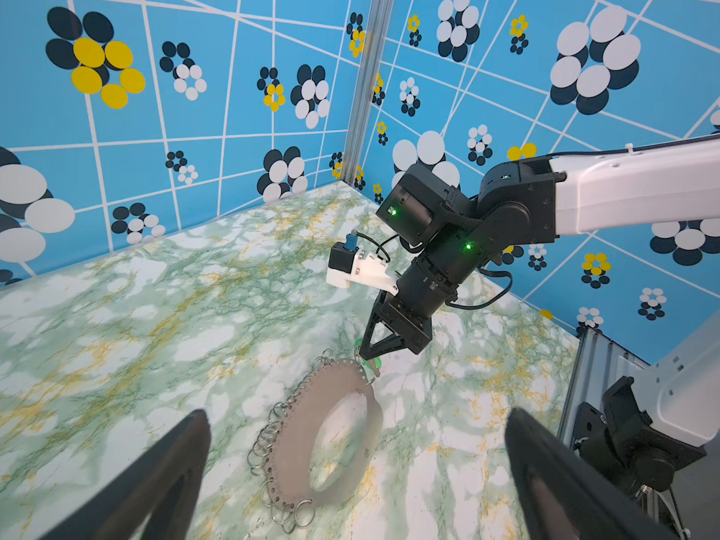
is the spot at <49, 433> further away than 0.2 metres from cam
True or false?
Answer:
true
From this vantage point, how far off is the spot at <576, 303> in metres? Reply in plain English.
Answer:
In camera coordinates, the spot at <576, 303> has a depth of 0.683 metres.
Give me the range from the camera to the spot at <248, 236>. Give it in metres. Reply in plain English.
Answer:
The z-distance from the camera to the spot at <248, 236> is 0.634 metres.
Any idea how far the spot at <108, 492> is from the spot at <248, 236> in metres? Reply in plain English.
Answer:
The estimated distance from the spot at <248, 236> to the spot at <108, 492> is 0.610 metres.
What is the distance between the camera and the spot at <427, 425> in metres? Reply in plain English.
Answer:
From the viewpoint of this photo, the spot at <427, 425> is 0.442 metres away.
